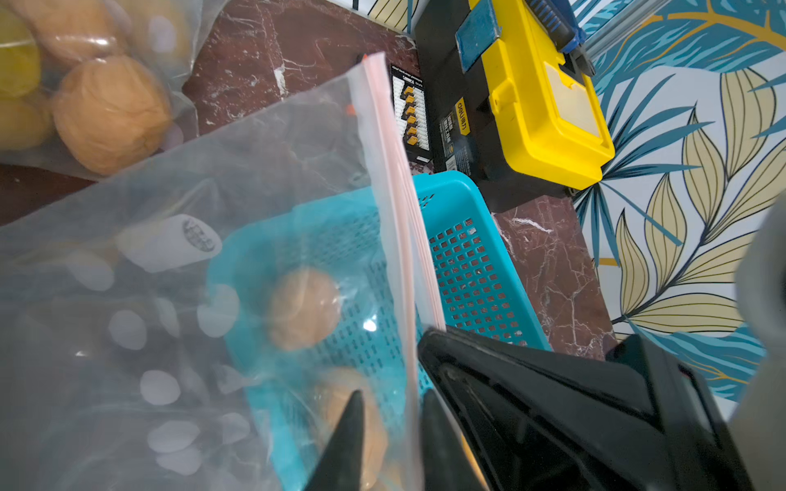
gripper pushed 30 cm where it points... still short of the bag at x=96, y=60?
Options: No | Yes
No

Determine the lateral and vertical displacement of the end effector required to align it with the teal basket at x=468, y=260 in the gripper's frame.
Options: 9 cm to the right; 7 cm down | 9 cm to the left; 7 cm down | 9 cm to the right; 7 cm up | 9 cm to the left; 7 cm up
9 cm to the right; 7 cm down

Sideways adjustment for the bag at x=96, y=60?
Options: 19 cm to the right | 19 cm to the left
19 cm to the left

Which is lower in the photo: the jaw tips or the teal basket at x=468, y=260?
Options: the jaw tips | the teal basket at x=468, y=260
the jaw tips

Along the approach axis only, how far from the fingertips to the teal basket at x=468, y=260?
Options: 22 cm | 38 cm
22 cm

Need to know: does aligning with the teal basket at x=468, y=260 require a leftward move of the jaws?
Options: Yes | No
No

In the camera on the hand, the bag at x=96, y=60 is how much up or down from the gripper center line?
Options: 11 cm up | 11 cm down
11 cm up

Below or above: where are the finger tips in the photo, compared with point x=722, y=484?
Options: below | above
above

